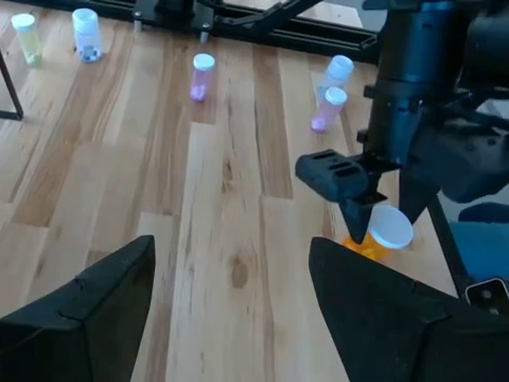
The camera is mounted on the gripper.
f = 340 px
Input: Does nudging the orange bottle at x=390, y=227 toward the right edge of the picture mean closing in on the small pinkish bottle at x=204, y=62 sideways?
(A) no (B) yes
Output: A
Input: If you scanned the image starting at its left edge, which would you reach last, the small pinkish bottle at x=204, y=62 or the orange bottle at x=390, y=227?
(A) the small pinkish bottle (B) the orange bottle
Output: B
